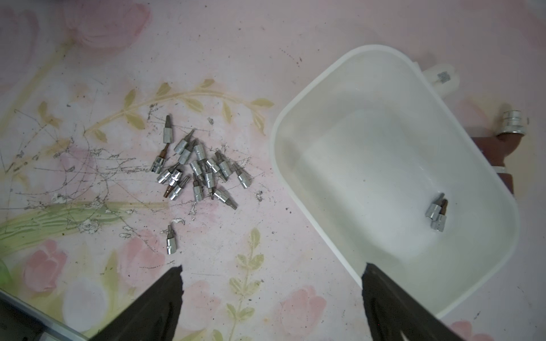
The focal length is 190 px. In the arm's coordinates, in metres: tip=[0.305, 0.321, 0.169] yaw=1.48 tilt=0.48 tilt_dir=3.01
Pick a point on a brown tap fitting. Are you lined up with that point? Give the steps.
Brown tap fitting: pixel (493, 148)
Where the gripper would land: (268, 210)
Offset right in the image ≈ 0.261 m
Offset up in the image ≈ 0.075 m
Image right, in the arm's axes = (cos(yaw), sin(yaw)) = (cos(1.48), sin(1.48)) = (0.091, 0.996)
Image up, in the arm's axes = (-sin(yaw), cos(yaw)) = (-0.996, 0.091)
Move = offset right · image right + offset up · image up = 0.261 · (0.091, 0.996) + 0.075 · (-0.996, 0.091) = (-0.051, 0.267) m
New position = tip + move = (0.305, 0.321) + (-0.051, 0.267) = (0.254, 0.588) m
Length of the move = √((-0.051)² + 0.267²) = 0.272 m
Lined up (within 0.02 m)? 0.272 ≥ 0.02, so no
